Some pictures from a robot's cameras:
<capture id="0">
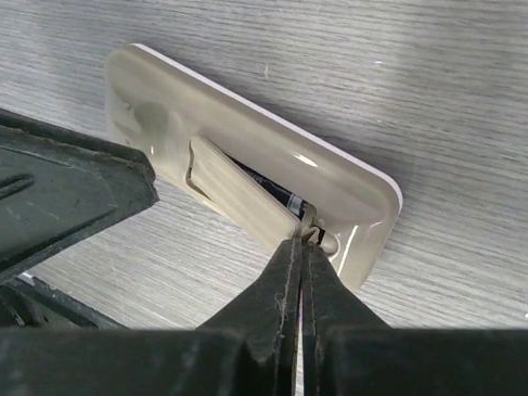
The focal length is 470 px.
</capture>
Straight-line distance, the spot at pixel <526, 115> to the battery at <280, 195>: 8.1 cm.
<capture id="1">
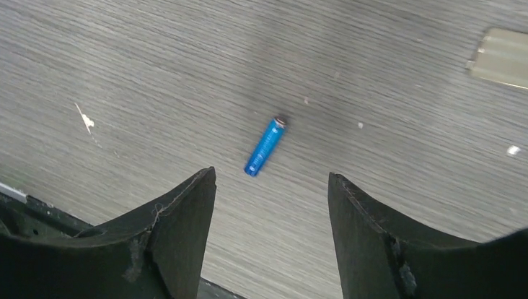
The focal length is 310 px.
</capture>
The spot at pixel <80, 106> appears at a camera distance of 23.5 cm.
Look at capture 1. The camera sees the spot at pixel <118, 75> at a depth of 21.5 cm.
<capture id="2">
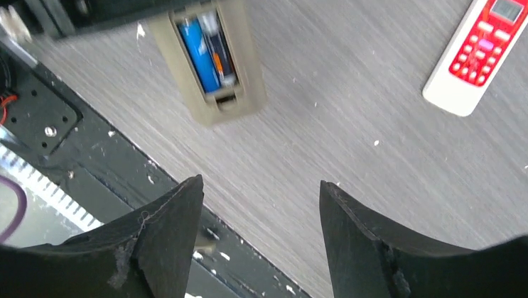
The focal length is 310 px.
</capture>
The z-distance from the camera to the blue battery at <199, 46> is 15.5 cm.
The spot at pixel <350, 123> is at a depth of 33.4 cm.
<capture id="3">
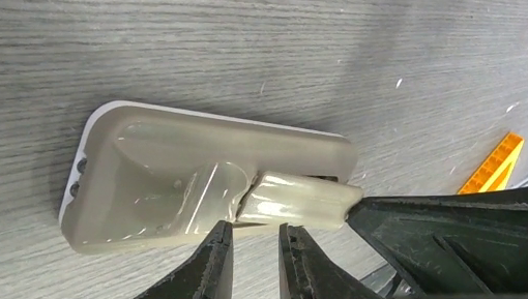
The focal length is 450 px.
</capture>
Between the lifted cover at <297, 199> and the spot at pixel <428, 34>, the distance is 12.4 cm.
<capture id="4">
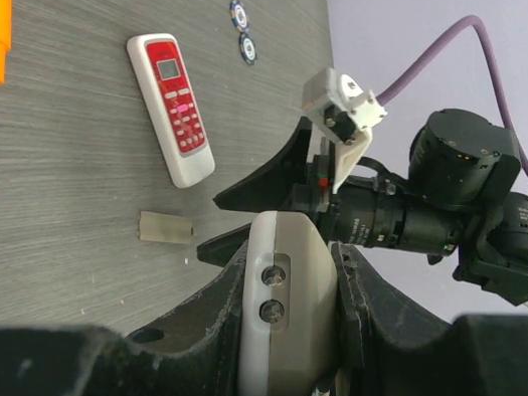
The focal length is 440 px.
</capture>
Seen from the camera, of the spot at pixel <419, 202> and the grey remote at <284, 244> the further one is the spot at pixel <419, 202>.
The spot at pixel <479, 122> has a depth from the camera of 29.5 cm.
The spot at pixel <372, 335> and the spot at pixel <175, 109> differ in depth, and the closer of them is the spot at pixel <372, 335>.
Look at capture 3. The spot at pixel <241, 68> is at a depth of 15.9 cm.
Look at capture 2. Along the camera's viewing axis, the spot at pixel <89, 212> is 36.4 cm out.
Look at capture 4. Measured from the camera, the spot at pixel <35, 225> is 28.6 cm away.
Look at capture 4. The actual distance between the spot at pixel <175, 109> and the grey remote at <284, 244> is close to 31.2 cm.
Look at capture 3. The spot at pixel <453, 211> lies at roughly 17.5 cm from the camera.
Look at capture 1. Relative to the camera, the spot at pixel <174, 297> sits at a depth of 9.3 cm.
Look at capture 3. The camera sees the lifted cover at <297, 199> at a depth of 17.3 cm.
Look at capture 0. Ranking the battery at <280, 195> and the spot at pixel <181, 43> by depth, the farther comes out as the spot at pixel <181, 43>.
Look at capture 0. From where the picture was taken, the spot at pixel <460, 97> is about 13.5 cm away.
